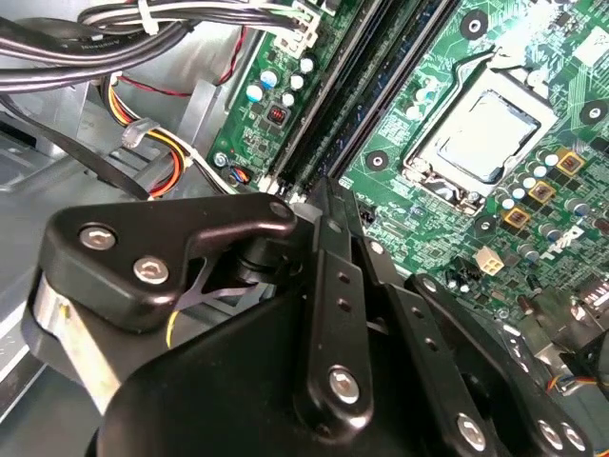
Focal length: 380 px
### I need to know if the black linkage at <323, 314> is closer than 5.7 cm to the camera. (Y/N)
N

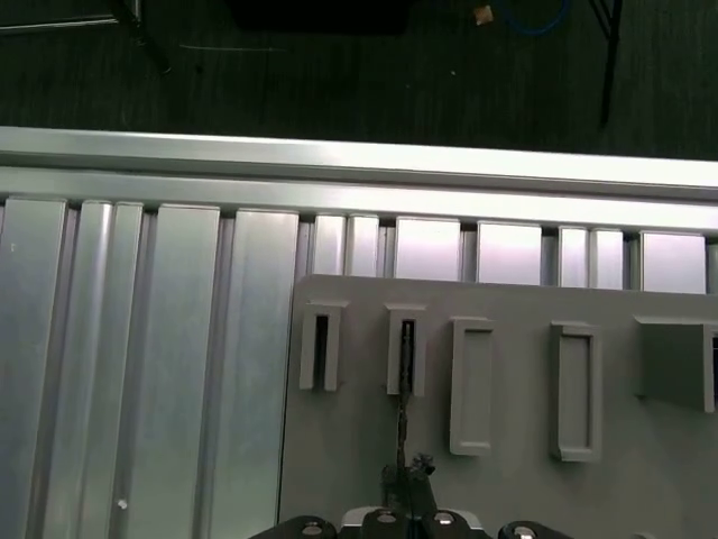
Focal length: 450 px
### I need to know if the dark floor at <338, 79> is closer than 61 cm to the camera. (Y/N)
N

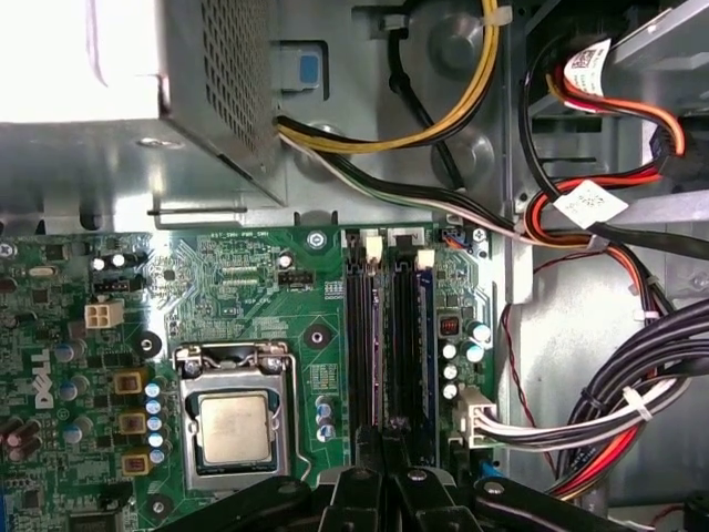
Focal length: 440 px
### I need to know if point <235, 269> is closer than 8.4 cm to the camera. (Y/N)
N

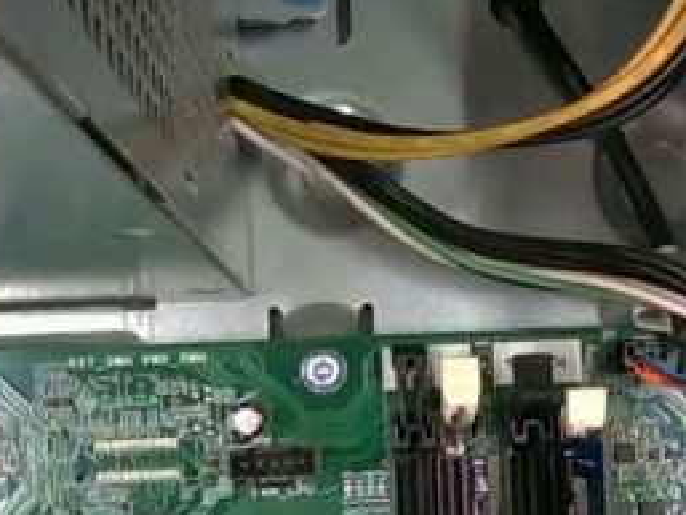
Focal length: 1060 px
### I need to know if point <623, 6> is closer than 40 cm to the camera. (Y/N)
Y

